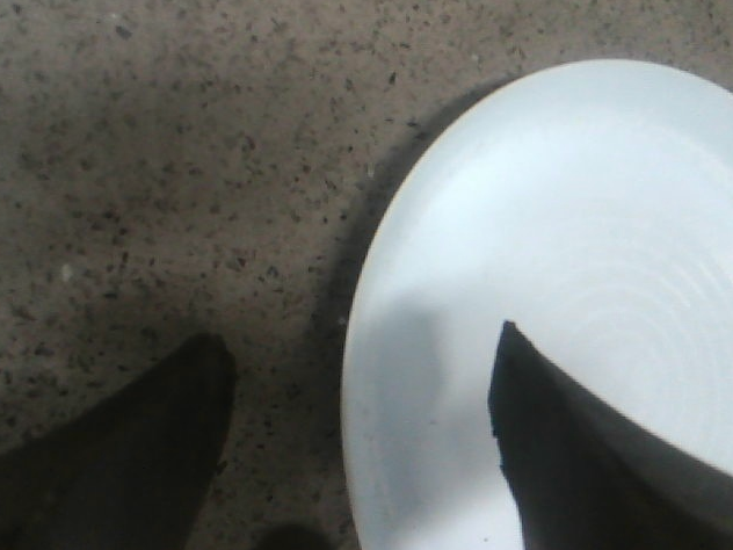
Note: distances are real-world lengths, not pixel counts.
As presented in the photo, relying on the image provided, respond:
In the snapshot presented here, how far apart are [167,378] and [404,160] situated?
0.089 metres

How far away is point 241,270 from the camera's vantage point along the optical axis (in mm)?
140

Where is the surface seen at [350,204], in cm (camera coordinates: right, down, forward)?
(-0.4, -1.9, 15.1)

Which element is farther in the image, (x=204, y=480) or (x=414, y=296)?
(x=414, y=296)

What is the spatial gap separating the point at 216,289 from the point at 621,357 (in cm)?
11.8

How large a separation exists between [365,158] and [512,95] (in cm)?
4.3

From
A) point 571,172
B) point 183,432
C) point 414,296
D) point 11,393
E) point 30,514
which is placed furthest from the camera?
point 571,172

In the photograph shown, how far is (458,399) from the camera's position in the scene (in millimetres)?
153

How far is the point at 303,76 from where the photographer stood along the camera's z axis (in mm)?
151

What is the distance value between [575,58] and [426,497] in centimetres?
14.2

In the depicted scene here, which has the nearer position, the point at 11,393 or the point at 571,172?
the point at 11,393

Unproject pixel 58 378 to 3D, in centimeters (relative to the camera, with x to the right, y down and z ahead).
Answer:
(-6.6, 2.2, 12.5)

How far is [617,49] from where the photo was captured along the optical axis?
0.190 metres

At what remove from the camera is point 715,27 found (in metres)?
0.207

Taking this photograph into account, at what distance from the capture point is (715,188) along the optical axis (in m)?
0.184

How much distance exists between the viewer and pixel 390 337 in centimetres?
14.3

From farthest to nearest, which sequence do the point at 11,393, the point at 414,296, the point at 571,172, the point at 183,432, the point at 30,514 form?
1. the point at 571,172
2. the point at 414,296
3. the point at 11,393
4. the point at 183,432
5. the point at 30,514

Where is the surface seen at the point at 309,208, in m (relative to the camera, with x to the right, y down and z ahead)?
(-0.015, -0.017, 0.147)

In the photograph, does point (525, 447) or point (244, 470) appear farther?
point (244, 470)

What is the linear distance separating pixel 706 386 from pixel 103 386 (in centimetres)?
17.2

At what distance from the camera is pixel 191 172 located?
0.139 meters

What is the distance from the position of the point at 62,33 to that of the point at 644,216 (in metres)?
0.170

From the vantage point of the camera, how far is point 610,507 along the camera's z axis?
0.251 feet
